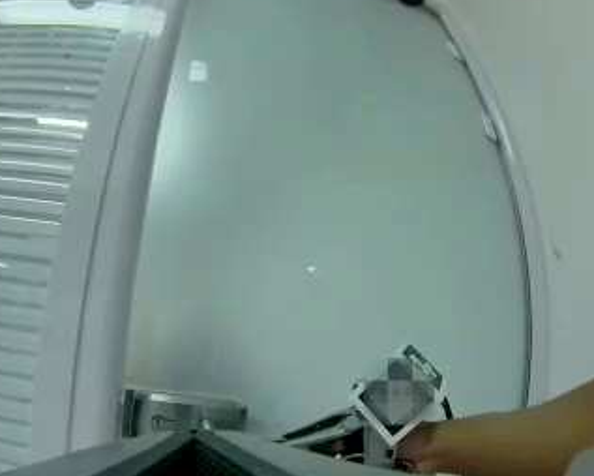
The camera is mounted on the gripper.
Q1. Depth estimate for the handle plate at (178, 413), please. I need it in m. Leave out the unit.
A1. 0.23

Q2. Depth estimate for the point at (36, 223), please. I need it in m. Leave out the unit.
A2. 0.18

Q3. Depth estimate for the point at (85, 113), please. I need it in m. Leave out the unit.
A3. 0.24

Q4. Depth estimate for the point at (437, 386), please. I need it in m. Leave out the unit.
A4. 0.26

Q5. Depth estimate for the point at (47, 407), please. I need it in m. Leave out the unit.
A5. 0.14

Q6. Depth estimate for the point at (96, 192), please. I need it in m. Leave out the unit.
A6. 0.21

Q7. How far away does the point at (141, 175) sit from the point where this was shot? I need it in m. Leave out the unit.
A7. 0.24

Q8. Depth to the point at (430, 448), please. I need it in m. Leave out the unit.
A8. 0.26

